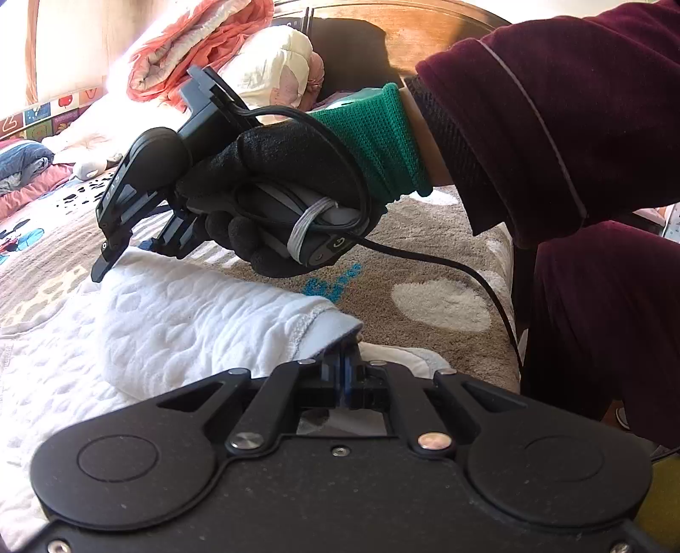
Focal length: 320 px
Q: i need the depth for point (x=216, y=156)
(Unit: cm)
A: 18.3 centimetres.
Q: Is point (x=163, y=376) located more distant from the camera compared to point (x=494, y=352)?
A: Nope.
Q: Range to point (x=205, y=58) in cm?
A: 69.7 centimetres.
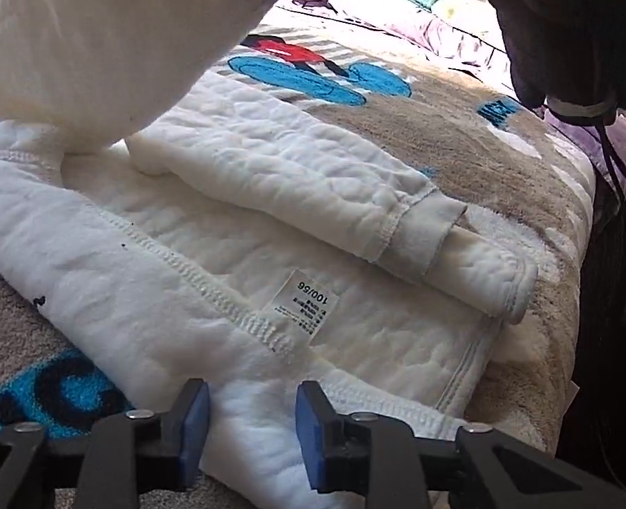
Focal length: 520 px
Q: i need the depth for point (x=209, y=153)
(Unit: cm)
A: 22.5 centimetres.
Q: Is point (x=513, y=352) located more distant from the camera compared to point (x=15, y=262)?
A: Yep.
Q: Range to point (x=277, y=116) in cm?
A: 27.4 centimetres.
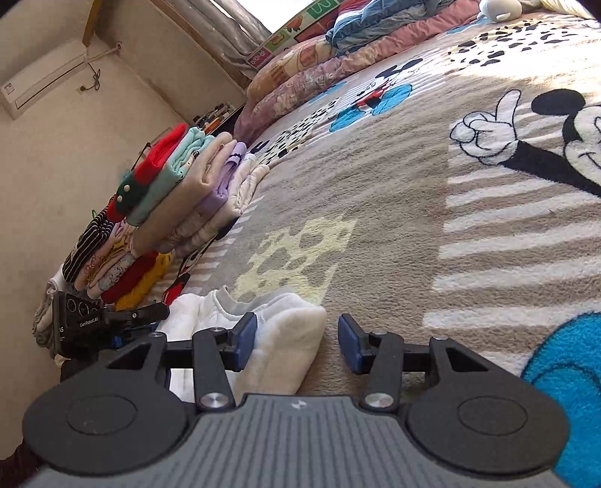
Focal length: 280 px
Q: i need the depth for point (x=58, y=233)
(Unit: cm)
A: 137.8 centimetres.
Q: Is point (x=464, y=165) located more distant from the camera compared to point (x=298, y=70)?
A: Nope.
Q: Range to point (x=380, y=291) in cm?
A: 16.3 centimetres.
